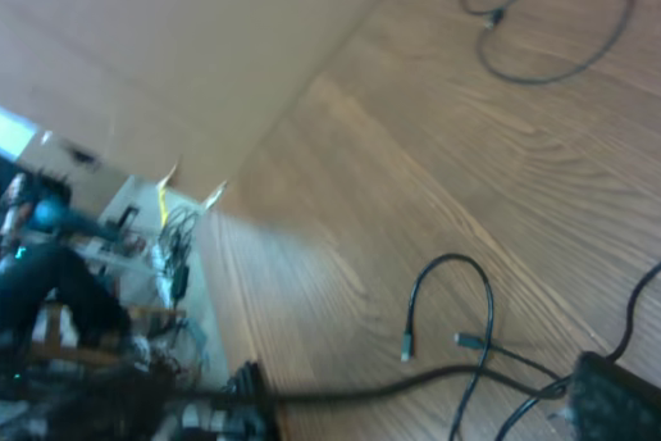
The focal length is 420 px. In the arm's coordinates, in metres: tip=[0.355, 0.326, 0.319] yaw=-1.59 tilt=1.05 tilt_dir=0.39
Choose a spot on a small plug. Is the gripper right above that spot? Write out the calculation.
Small plug: at (408, 335)
Spot straight below the gripper: (608, 420)
Offset right in the picture ≈ -0.186 m
Offset up in the picture ≈ 0.091 m
Picture right, in the arm's axes = (cos(yaw), sin(yaw)) = (cos(-1.59), sin(-1.59)) = (-0.019, -1.000)
Picture up, in the arm's axes = (-sin(yaw), cos(yaw)) = (1.000, -0.019)
Move = offset right · picture right + offset up · picture up = -0.186 · (-0.019, -1.000) + 0.091 · (1.000, -0.019) = (0.095, 0.184) m
Goal = tip + move = (0.355, 0.326) + (0.095, 0.184) = (0.450, 0.510) m
Distance to move = √(0.095² + 0.184²) = 0.207 m
Lined up (within 0.02 m)? 0.207 ≥ 0.02, so no
